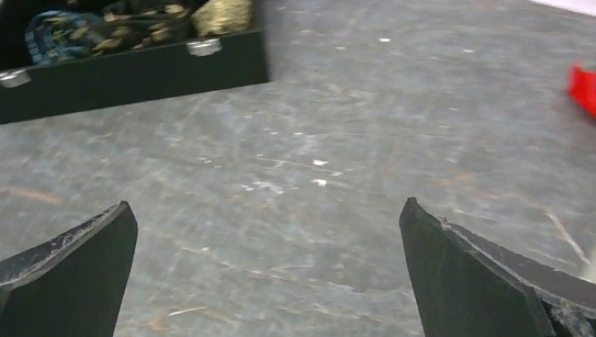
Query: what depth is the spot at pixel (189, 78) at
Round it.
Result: approx. 21 inches
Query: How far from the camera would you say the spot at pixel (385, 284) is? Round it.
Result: approx. 16 inches
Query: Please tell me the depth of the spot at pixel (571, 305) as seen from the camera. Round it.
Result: approx. 3 inches
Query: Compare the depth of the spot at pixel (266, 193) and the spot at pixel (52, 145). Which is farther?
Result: the spot at pixel (52, 145)
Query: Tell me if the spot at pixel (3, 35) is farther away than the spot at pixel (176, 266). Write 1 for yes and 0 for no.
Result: 1
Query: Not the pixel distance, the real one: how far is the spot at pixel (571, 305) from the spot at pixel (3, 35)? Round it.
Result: approx. 27 inches
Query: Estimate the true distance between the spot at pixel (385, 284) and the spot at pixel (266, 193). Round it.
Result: approx. 6 inches
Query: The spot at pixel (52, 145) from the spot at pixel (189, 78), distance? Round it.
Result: approx. 7 inches
